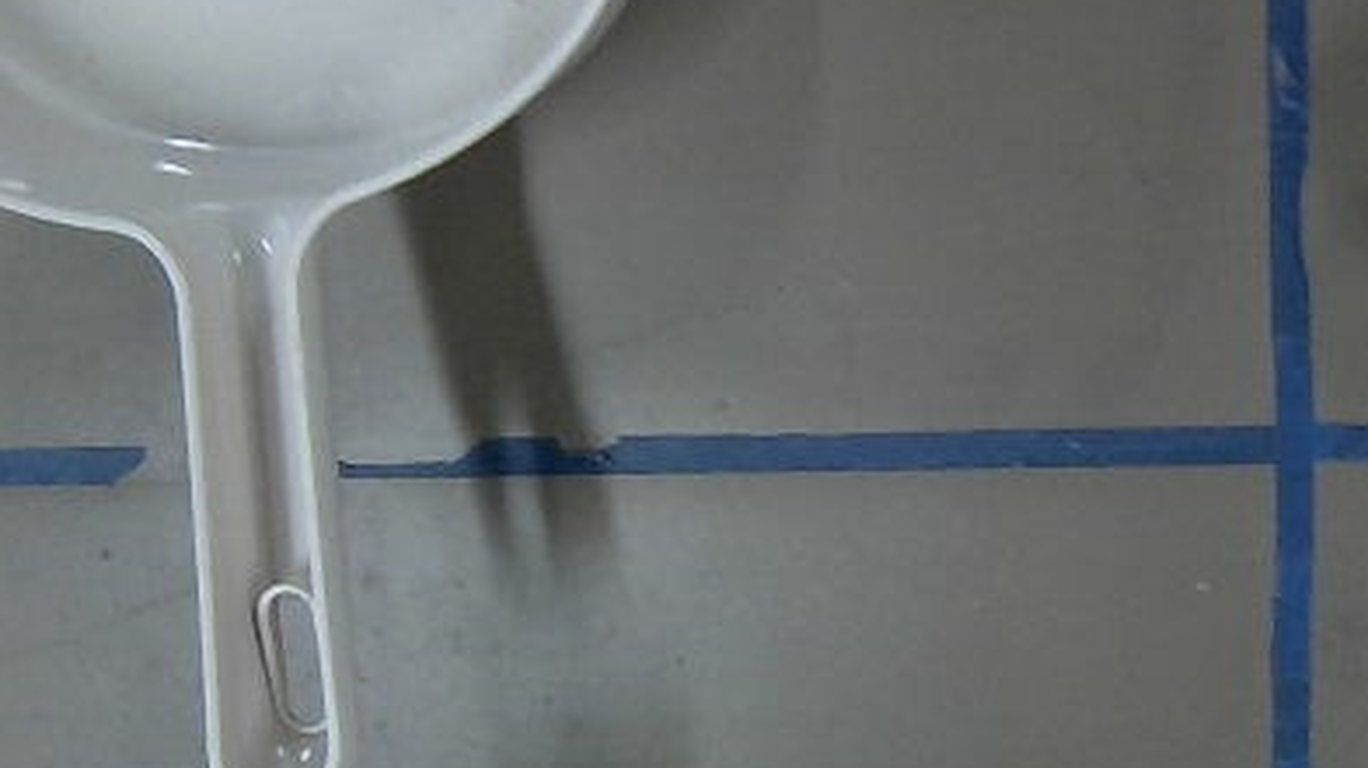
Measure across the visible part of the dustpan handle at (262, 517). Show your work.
Physical size: about 2.9 cm
Opposite edges: (195, 524), (331, 511)
Apparent size = sqrt((331 - 195)^2 + (524 - 511)^2) = 137 px
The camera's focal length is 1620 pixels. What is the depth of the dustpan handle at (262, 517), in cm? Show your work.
Distance = focal length * physical size / apparent size = 1620 * 2.9 / 137 = 34.3 cm
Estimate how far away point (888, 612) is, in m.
0.43
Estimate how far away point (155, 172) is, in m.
0.40
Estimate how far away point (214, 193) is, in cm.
38.0
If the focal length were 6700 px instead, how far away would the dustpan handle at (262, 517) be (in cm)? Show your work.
Distance = focal length * physical size / apparent size = 6700 * 2.9 / 137 = 141.8 cm
